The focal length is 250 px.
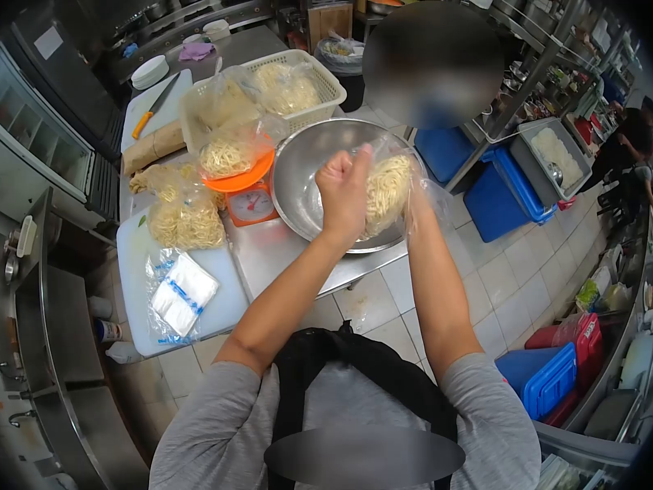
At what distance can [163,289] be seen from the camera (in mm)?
502

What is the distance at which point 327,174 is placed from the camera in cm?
28.3

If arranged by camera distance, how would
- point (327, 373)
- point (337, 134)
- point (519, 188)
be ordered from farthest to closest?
point (519, 188), point (337, 134), point (327, 373)

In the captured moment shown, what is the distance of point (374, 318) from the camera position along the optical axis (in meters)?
1.350

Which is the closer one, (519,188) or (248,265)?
(248,265)

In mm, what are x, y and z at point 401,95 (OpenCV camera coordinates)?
(559, -1085, 1539)

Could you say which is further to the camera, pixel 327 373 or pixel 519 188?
pixel 519 188

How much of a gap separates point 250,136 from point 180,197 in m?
0.191

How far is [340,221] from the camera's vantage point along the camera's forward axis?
0.280 metres

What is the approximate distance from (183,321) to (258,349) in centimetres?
29.7

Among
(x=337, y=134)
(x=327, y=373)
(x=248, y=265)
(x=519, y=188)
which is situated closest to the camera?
(x=327, y=373)

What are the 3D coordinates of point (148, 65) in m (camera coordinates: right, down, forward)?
(-0.845, -0.879, 0.733)

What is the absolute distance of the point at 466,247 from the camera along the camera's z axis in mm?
1484

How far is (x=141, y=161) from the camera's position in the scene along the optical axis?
0.609 metres

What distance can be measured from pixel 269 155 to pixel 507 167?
124.7 centimetres

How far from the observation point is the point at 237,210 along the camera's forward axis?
1.775 ft

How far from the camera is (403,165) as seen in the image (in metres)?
0.316

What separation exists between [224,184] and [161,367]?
1514 millimetres

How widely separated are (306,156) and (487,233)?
150.7 centimetres

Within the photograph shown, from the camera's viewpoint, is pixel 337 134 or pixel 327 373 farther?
pixel 337 134

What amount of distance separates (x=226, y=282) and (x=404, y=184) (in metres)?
0.414

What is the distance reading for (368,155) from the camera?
0.280 metres

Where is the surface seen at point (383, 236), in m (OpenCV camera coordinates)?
(0.104, -0.015, 0.446)
